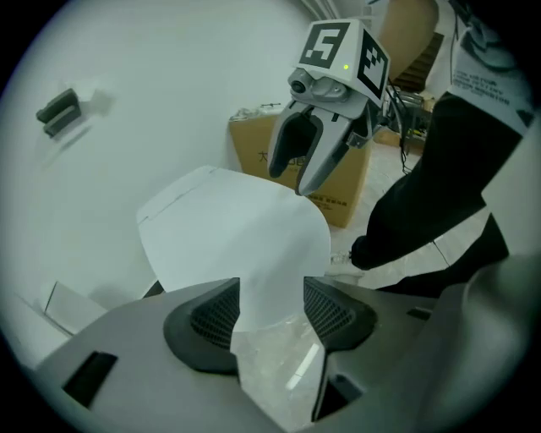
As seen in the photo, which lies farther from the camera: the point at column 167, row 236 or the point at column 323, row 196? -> point at column 323, row 196
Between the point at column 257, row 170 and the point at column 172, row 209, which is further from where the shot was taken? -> point at column 257, row 170
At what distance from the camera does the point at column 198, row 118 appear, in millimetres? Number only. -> 563
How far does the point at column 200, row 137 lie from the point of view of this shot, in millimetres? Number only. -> 620
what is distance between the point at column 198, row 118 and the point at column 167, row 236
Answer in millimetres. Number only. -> 678
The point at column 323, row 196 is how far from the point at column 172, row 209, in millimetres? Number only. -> 731
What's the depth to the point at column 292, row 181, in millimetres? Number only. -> 762
